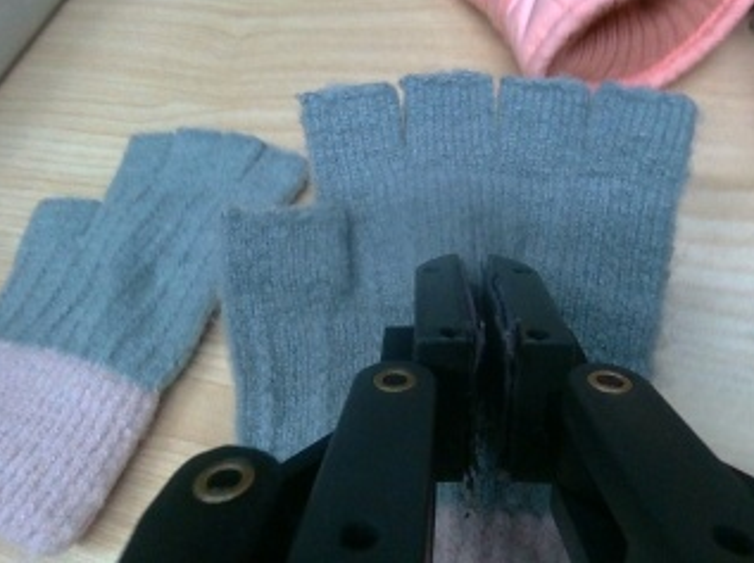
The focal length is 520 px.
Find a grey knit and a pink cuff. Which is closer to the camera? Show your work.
Grey knit: pixel (531, 174), depth ≈ 11.3 cm
Pink cuff: pixel (34, 421), depth ≈ 15.8 cm
Depths: 11.3 < 15.8
Answer: grey knit
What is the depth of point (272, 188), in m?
0.198
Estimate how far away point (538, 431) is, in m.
0.076
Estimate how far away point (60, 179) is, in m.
0.236
